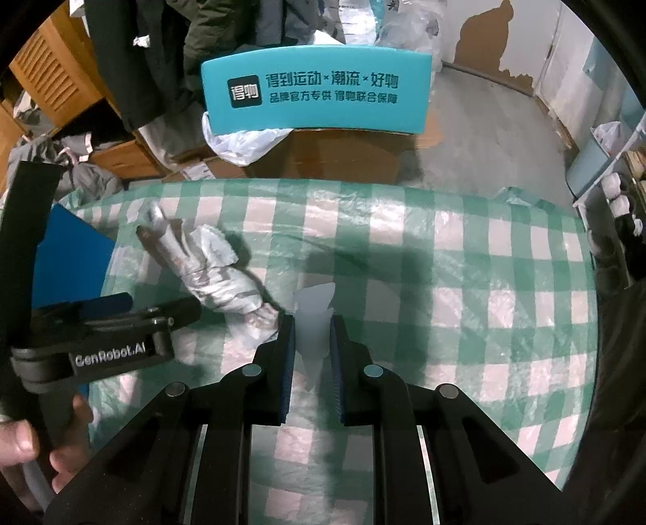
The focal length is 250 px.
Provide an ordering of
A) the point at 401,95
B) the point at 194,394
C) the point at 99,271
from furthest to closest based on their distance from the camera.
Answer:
1. the point at 401,95
2. the point at 99,271
3. the point at 194,394

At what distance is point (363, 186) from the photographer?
0.718ft

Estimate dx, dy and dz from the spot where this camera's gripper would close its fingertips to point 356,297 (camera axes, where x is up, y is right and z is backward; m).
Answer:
(0.006, 0.036, -0.080)

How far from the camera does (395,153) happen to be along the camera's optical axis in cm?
41.3

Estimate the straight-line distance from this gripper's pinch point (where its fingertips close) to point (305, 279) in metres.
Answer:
0.092

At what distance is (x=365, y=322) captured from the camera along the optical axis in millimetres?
203

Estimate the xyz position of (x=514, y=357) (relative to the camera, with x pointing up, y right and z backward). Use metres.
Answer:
(-0.091, 0.190, -0.165)

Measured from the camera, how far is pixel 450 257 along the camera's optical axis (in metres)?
0.201

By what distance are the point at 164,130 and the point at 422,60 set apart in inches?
26.02

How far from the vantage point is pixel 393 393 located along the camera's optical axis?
0.210ft

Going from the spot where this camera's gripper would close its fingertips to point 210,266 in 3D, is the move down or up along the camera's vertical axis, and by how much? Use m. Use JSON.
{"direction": "up", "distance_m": 0.033}

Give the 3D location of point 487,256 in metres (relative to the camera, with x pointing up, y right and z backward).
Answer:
(0.005, 0.165, -0.193)

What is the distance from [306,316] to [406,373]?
12.5 centimetres

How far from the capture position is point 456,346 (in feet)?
0.601

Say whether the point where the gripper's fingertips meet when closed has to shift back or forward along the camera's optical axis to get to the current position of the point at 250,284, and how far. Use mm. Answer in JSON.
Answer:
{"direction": "forward", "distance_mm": 66}

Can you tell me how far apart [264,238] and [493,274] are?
0.731 feet

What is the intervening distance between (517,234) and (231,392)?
270mm

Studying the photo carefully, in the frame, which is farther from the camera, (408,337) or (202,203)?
(202,203)

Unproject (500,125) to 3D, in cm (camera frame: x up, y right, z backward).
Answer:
(59.0, 81.6, -72.9)

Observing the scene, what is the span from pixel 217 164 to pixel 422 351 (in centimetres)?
61.1

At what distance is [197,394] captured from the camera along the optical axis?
66 millimetres

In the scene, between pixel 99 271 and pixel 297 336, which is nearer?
pixel 297 336

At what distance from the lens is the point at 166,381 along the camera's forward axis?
0.641 ft

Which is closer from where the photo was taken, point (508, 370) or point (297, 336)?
point (297, 336)

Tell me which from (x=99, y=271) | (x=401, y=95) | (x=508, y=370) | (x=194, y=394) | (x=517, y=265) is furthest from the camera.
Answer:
(x=401, y=95)

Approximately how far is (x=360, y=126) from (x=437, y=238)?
227 millimetres

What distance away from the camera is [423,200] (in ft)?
0.681
